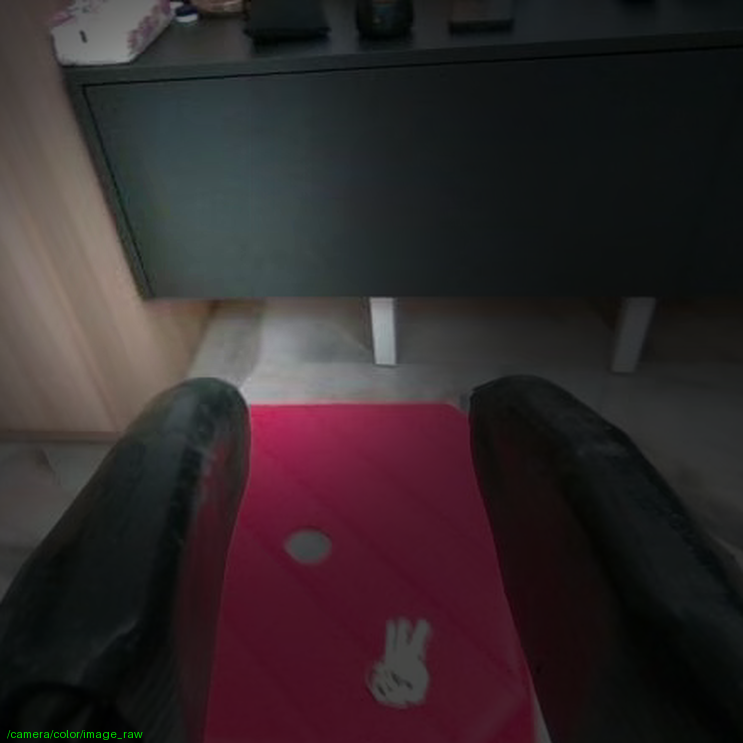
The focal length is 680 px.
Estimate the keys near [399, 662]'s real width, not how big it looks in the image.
0.027 m.
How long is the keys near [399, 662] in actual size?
0.050 m.
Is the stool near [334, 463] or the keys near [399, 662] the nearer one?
The keys.
